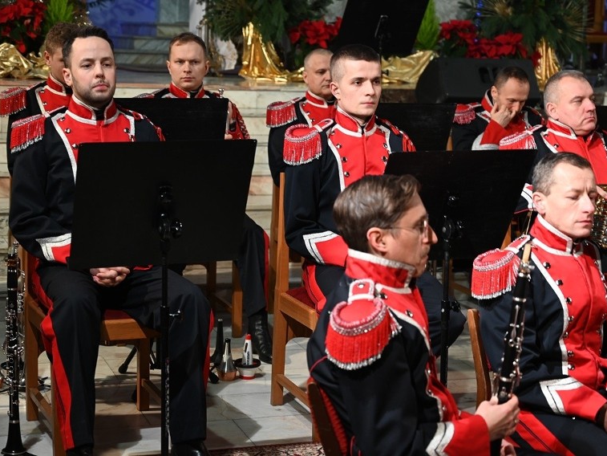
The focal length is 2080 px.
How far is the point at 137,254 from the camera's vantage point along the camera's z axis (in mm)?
6620

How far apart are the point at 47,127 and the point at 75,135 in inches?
4.5

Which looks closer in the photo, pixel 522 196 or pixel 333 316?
pixel 333 316

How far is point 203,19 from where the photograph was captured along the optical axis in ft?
55.6

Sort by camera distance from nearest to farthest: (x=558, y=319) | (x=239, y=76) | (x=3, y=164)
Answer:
(x=558, y=319)
(x=3, y=164)
(x=239, y=76)

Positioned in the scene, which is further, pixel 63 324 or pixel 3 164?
pixel 3 164

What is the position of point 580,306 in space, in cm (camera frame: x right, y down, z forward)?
(79, 22, 595)

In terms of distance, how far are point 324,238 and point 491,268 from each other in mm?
1989

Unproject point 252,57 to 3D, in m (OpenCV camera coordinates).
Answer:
(-0.39, -1.30, 15.82)

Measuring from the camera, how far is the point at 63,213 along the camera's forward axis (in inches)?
303

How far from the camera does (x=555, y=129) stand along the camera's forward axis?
917 cm

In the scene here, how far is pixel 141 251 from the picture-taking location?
6620 millimetres

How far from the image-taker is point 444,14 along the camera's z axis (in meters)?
18.5

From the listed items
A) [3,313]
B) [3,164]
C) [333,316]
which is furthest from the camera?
[3,164]

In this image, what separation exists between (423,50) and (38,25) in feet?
11.3

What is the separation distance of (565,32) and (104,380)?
338 inches

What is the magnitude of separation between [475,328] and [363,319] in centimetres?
162

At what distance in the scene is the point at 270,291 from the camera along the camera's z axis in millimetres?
10673

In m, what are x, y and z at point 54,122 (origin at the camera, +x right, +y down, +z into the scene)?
(-0.95, -0.40, 7.90)

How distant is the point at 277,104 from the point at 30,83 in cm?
267

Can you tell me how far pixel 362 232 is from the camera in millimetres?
4574

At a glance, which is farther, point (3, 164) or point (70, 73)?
point (3, 164)

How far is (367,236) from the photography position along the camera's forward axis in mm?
4562
